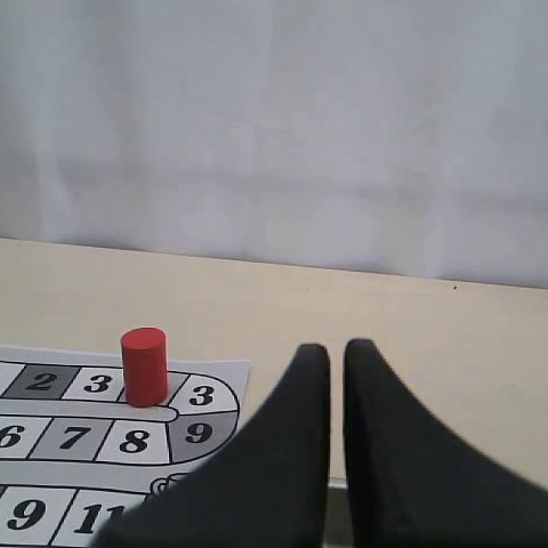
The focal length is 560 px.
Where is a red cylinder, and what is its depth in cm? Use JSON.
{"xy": [144, 343], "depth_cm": 44.5}
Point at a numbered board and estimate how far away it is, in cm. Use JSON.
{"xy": [53, 456], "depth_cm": 40.5}
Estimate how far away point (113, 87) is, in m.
0.67
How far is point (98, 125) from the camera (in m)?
0.69
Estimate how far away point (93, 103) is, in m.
0.68
